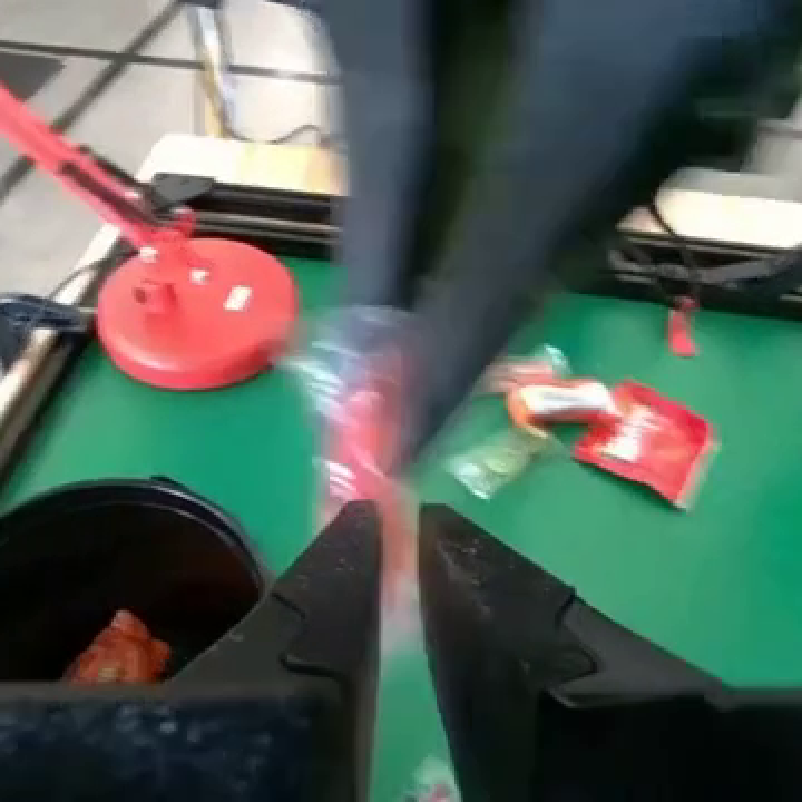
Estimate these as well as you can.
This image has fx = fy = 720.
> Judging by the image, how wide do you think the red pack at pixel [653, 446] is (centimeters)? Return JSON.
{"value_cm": 7}
